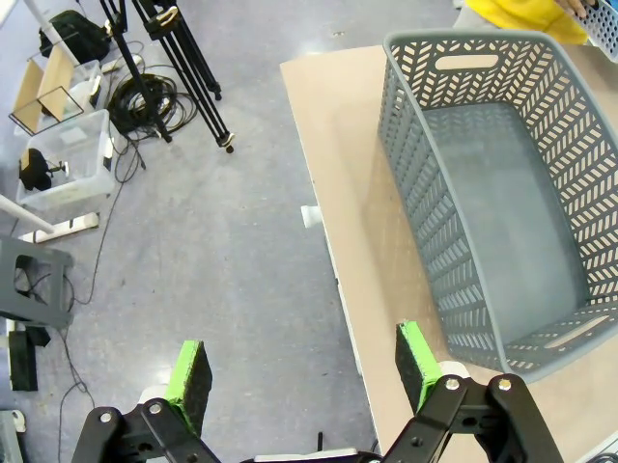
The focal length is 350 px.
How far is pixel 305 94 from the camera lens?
40.5cm

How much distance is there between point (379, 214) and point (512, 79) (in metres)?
0.244

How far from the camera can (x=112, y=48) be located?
5.510 feet

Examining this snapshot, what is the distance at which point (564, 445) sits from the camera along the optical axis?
0.873 feet

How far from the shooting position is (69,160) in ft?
4.675

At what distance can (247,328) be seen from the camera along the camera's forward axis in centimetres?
117.1

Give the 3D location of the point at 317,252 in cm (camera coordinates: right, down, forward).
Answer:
(3.0, 6.4, 124.2)

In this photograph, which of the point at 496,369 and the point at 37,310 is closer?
the point at 496,369

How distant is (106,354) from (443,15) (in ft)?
7.859

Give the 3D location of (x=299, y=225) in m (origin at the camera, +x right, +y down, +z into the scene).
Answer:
(-0.033, -0.033, 1.275)

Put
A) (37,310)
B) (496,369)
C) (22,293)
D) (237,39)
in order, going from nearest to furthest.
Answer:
(496,369) < (37,310) < (22,293) < (237,39)

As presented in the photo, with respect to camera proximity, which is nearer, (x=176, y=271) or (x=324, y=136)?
(x=324, y=136)

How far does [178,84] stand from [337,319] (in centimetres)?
133.2

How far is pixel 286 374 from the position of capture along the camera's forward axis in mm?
1118

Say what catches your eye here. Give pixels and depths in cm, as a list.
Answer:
- smooth grey concrete floor [223, 251]: 125.9 cm

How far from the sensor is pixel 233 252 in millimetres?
1256

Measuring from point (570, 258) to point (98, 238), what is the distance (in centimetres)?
154.2

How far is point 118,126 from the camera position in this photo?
4.711 ft
